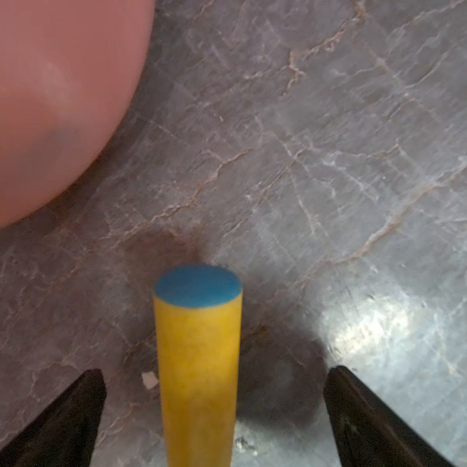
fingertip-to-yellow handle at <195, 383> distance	26 millimetres.
